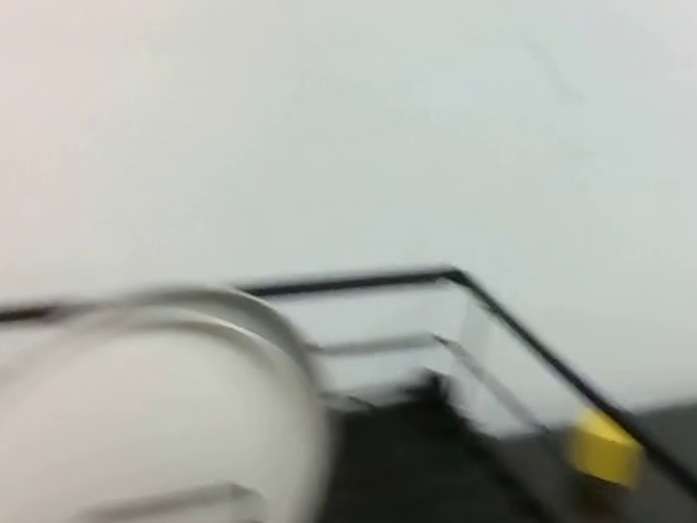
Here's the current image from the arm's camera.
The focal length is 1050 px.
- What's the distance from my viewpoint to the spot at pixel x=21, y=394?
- About 523 mm.
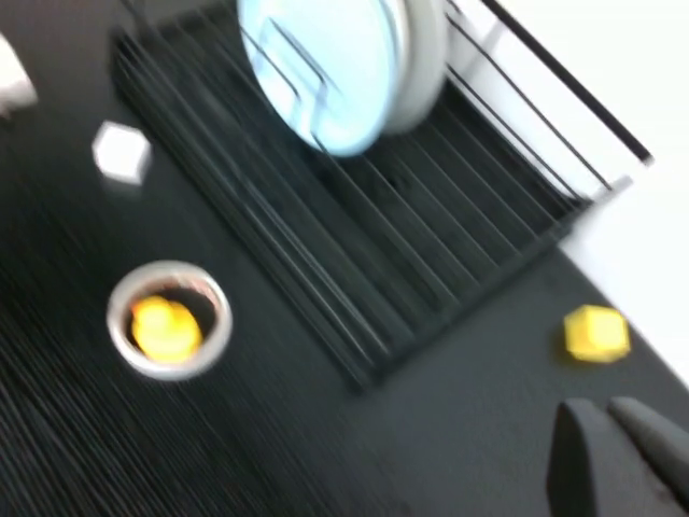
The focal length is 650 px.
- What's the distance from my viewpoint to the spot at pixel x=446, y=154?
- About 689 mm.
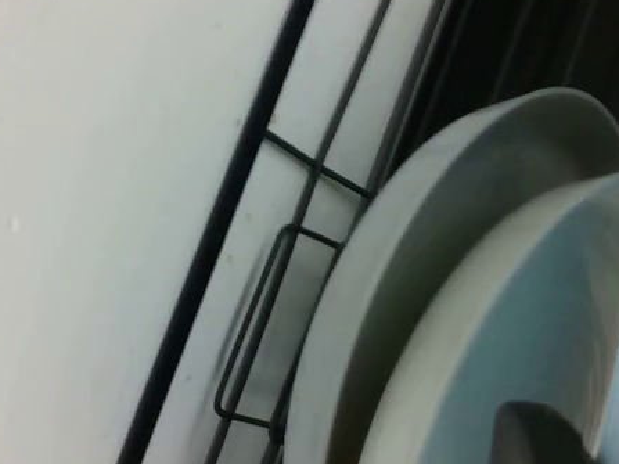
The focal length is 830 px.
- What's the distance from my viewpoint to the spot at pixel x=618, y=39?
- About 408 mm.
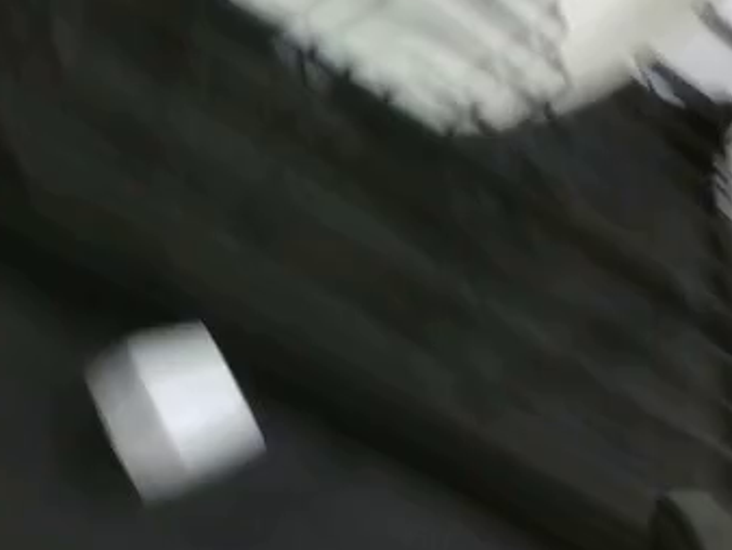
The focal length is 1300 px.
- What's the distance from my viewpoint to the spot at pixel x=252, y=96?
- About 544 mm.
